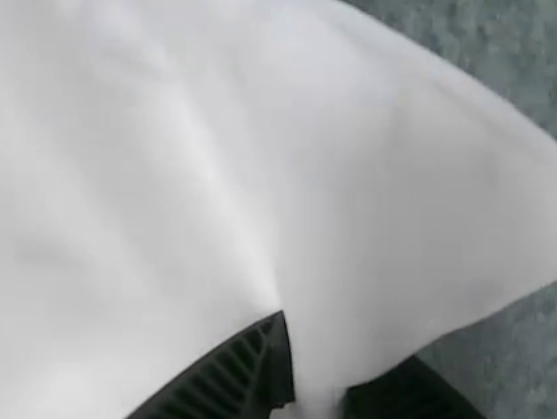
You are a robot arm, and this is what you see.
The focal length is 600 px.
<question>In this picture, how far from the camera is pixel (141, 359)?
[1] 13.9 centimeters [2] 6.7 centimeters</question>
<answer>1</answer>
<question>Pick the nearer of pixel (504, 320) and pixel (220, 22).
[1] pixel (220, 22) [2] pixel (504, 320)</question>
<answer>1</answer>
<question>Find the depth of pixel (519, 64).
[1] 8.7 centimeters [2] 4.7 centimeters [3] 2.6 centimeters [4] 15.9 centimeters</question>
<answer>4</answer>
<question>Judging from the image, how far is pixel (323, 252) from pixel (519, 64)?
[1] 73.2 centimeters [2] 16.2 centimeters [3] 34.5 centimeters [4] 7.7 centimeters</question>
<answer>4</answer>
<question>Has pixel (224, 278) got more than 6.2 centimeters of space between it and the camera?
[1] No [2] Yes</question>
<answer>2</answer>
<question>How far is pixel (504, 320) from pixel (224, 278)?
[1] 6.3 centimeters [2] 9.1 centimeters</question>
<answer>2</answer>
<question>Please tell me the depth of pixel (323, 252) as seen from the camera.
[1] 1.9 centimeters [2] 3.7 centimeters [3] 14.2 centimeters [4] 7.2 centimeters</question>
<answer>3</answer>
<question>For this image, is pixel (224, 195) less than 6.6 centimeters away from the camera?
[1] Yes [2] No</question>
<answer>2</answer>
